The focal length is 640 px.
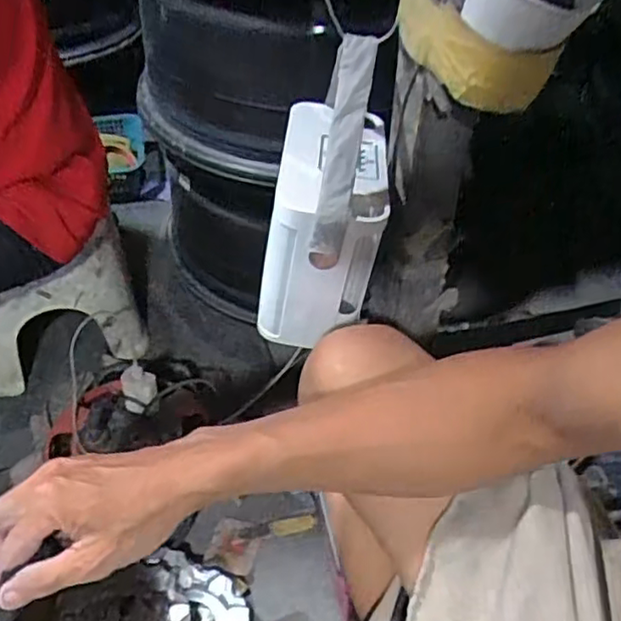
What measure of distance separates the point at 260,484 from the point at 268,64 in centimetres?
57.0

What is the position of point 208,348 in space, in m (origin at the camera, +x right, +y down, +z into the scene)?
(-0.154, 0.057, 0.965)

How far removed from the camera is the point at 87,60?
3.370 feet

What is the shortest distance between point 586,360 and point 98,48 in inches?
36.29

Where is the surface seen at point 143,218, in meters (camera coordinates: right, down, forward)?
(-0.297, -0.164, 1.139)

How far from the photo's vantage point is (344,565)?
1.679ft

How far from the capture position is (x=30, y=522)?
39.1 centimetres

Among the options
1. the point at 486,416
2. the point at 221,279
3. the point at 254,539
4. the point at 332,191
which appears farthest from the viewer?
the point at 221,279

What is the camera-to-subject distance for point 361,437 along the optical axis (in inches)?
16.00

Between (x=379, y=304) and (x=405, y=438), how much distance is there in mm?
275

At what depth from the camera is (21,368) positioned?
0.88 meters

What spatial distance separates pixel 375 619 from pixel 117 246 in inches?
23.41

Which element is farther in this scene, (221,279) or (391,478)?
(221,279)

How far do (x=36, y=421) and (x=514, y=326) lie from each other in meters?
0.64

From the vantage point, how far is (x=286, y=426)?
421 mm

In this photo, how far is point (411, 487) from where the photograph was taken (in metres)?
0.42

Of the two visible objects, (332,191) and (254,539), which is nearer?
(332,191)

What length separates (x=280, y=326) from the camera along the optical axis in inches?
23.53

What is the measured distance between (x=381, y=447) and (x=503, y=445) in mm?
77

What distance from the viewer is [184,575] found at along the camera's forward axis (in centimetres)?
71.0

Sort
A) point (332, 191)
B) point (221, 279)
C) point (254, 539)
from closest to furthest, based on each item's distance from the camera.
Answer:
1. point (332, 191)
2. point (254, 539)
3. point (221, 279)

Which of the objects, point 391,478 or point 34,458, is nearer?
point 391,478

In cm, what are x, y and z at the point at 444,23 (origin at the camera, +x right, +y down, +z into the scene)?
(8.9, -19.0, 42.2)
